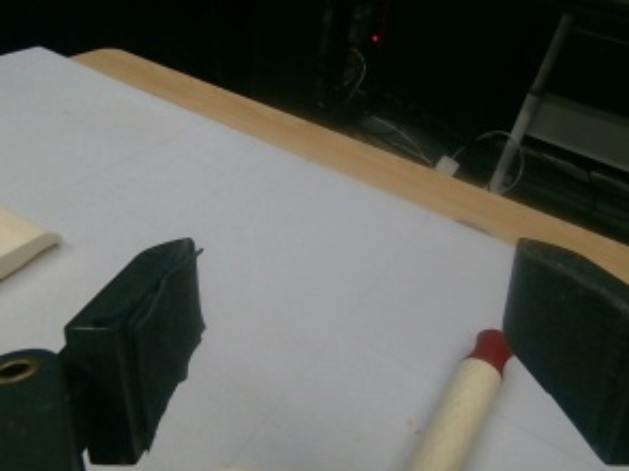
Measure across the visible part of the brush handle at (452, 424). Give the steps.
Real size ≈ 2.0 cm
Edge pixels: (434, 415), (474, 436)
Size in pixels = √((474 - 434)² + (436 - 415)²) = 45 px
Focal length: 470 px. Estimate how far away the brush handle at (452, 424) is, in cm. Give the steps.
Depth = focal length × real size / size in pixels = 470 × 2.0 / 45 = 20.9 cm
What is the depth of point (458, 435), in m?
0.215
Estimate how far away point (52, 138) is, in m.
0.408
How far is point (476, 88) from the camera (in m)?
1.628
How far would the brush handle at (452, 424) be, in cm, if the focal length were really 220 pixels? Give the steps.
Depth = focal length × real size / size in pixels = 220 × 2.0 / 45 = 9.8 cm
